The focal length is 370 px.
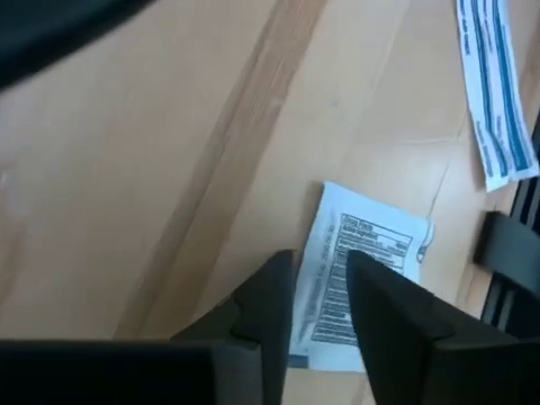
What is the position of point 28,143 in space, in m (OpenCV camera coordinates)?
(-0.043, -0.011, 0.067)

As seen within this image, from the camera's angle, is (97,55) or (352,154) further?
(352,154)

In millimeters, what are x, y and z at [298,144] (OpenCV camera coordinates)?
(7, -14, 87)

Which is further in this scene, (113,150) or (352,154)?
(352,154)

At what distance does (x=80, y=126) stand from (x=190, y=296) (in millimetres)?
40

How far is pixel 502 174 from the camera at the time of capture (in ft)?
0.390

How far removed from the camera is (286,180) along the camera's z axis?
0.283 ft

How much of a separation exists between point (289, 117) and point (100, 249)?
4.9 centimetres

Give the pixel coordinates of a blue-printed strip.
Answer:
(496,91)

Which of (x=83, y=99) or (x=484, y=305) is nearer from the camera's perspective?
(x=83, y=99)

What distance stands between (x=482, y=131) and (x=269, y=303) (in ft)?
0.299

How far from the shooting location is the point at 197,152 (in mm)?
78

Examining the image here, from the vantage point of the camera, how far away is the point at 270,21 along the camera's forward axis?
0.271 feet

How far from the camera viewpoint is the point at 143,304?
0.076 m

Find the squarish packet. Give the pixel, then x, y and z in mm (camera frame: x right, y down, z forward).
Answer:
[335, 304], at (17, 27, 96)

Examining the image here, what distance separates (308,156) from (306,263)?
0.027m

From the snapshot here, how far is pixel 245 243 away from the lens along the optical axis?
0.083 m

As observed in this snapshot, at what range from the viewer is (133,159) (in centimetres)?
7.3

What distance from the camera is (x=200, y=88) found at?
0.254 ft
